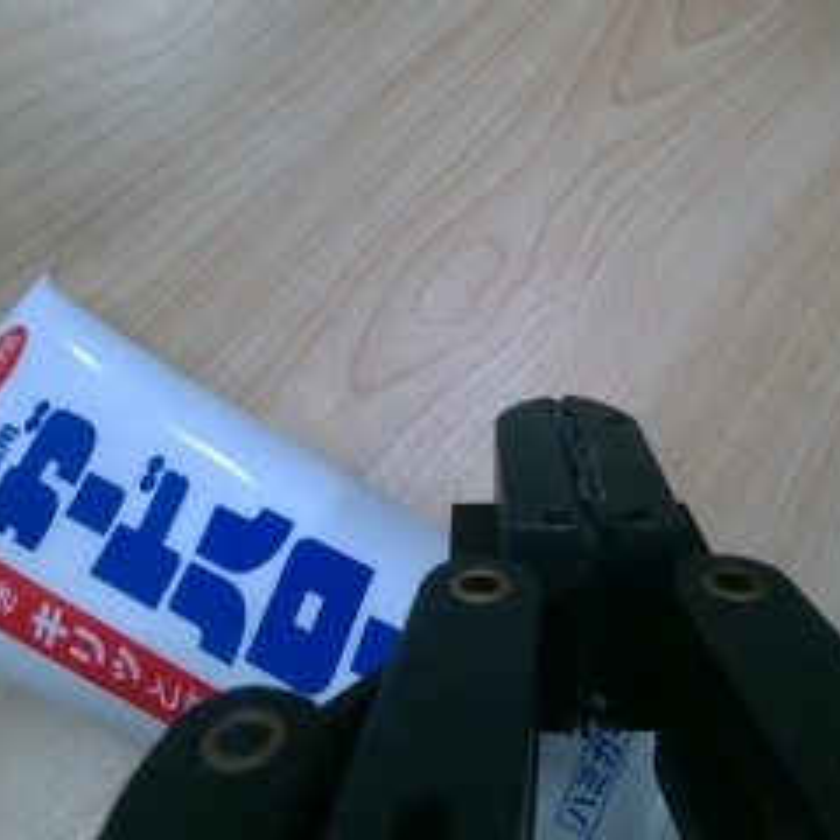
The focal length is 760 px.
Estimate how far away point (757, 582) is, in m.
0.073
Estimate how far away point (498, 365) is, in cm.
15.0
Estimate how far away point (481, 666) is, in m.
0.061
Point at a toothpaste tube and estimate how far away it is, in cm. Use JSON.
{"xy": [96, 537], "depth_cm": 10.6}
